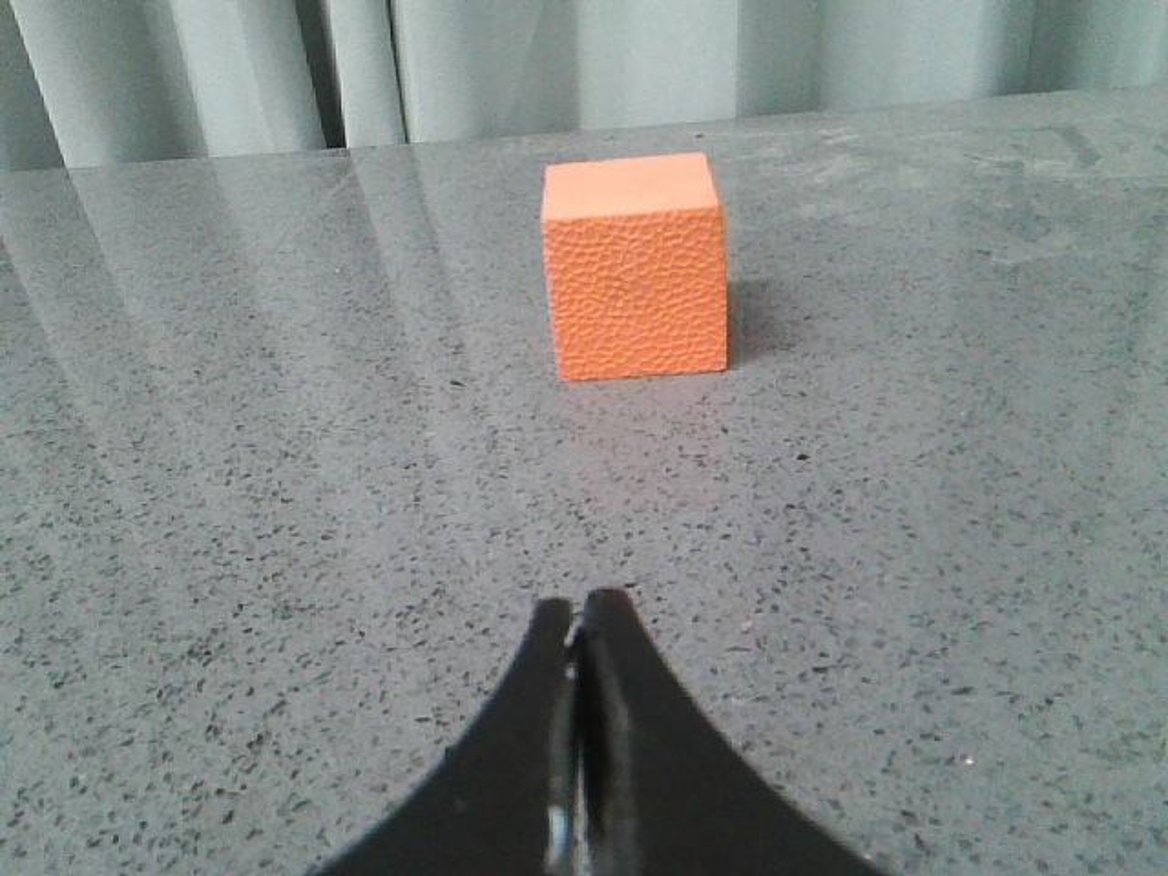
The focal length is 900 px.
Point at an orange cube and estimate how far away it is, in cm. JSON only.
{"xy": [636, 265], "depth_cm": 29.3}
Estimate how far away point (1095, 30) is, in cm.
59.2
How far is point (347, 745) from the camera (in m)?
0.189
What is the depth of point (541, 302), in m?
0.381
